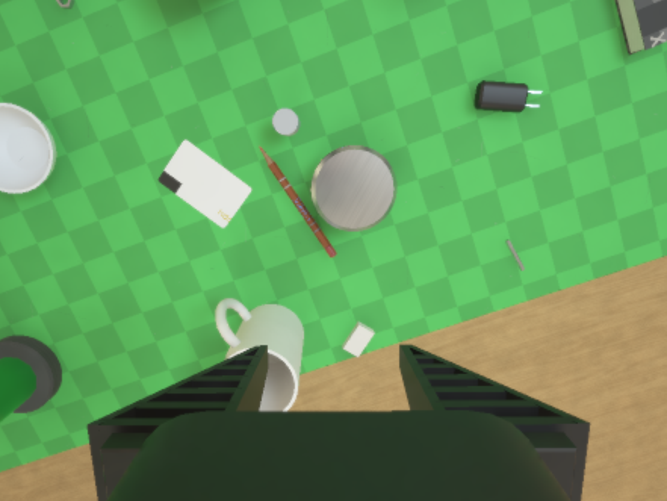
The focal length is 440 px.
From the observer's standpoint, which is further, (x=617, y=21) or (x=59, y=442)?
(x=59, y=442)

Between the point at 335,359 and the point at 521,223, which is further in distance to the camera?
the point at 335,359

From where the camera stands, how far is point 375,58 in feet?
1.430

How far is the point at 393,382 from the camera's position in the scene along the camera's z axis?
154.4 cm

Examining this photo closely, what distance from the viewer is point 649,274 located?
1.471 meters

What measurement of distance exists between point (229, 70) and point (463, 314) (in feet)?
1.184

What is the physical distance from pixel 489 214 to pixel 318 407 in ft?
4.135

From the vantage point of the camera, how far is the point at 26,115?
42.5cm

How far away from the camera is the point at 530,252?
484 millimetres

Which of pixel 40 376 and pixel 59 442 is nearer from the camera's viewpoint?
pixel 40 376

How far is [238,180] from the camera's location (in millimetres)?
460

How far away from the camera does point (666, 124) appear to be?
0.456m

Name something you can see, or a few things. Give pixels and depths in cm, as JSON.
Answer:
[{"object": "mug", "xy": [280, 341], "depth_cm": 41.0}, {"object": "pencil", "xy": [300, 205], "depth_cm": 45.9}, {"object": "cylinder", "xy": [286, 121], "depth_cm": 41.3}, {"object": "block", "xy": [357, 339], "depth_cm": 49.2}, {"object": "can", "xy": [354, 188], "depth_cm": 43.0}, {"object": "charger", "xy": [502, 96], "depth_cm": 42.8}]

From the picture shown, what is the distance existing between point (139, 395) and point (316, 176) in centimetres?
33.7

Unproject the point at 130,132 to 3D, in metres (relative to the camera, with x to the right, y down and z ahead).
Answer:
(-0.210, -0.122, 0.447)

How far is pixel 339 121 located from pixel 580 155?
0.251 m

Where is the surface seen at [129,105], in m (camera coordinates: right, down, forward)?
(-0.209, -0.148, 0.441)

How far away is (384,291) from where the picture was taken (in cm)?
49.1
